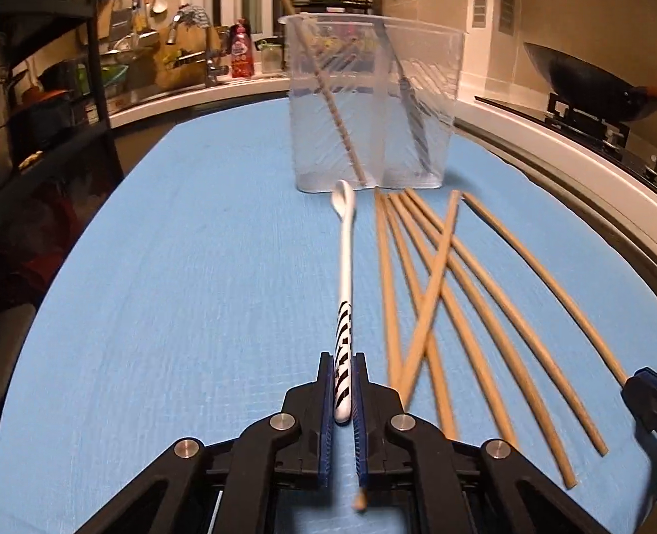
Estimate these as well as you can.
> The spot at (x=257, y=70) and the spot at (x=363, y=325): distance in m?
1.423
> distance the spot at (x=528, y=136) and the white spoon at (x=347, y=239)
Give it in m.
0.359
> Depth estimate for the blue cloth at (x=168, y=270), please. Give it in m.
0.186
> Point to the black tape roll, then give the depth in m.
no black tape roll in this image
